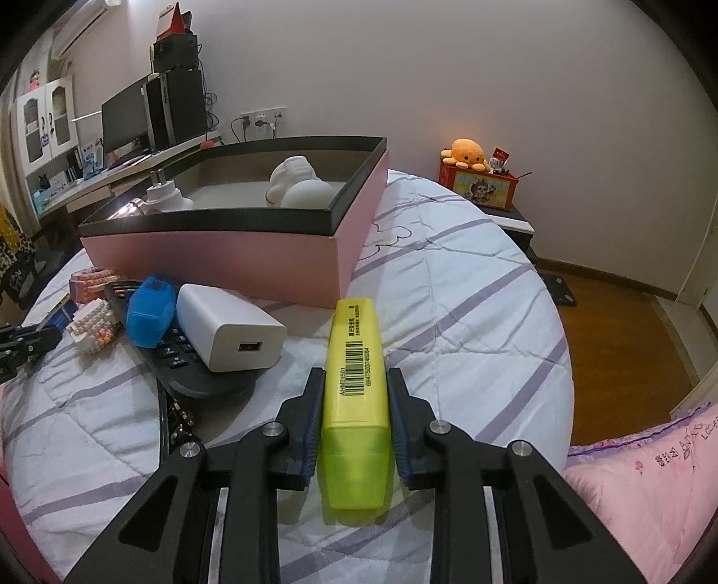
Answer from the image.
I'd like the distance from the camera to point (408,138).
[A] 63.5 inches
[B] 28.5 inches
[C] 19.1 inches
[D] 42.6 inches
D
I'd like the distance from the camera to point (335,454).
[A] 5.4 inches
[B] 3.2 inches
B
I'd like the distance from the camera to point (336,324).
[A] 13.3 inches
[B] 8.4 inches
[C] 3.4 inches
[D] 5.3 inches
D
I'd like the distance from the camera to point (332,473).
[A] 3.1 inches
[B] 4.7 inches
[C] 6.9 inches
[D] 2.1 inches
A
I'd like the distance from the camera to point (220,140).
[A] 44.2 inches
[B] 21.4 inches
A
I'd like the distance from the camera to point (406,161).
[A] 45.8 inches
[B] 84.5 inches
A
